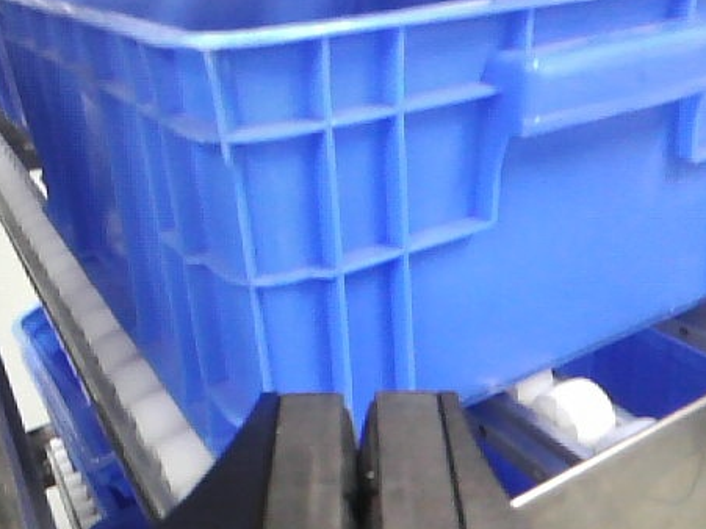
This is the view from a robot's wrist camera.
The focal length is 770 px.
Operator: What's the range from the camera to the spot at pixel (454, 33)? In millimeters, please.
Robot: Roughly 251 millimeters
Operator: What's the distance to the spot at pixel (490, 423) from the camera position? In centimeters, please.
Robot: Roughly 34.0 centimeters
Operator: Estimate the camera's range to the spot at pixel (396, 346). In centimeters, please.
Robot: Roughly 28.4 centimeters
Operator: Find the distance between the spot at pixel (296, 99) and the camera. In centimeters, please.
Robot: Roughly 22.9 centimeters
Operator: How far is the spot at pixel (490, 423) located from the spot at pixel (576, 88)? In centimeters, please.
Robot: Roughly 15.1 centimeters
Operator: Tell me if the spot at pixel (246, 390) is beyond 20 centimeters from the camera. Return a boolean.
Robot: True
